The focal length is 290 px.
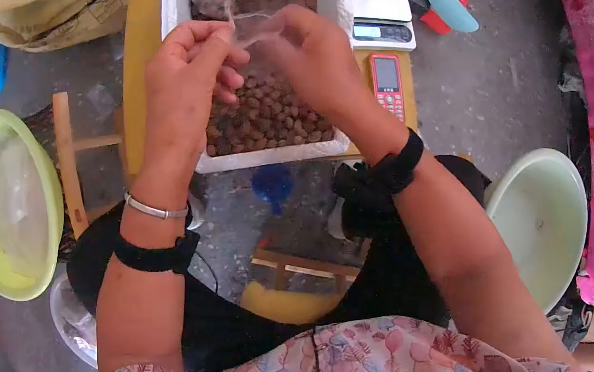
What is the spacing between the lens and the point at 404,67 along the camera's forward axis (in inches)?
18.58

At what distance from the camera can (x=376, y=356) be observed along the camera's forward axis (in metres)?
0.259

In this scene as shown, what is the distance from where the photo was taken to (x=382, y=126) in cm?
25.2

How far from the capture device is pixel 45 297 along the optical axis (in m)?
0.589

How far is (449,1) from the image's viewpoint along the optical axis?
1.995ft

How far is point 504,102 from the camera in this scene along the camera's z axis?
0.877m

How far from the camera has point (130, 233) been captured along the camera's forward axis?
8.86 inches

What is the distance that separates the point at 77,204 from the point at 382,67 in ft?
1.944

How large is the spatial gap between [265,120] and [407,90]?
10.29 inches

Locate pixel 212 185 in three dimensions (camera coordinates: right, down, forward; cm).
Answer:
(-22.6, -0.1, 76.2)

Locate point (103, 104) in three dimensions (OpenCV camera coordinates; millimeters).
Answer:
(-552, -236, 677)

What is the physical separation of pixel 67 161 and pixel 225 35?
38.8 cm

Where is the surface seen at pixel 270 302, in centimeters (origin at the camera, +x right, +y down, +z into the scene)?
(-4.4, 19.9, 47.0)

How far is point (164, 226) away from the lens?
0.773 feet

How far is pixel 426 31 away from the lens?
788mm
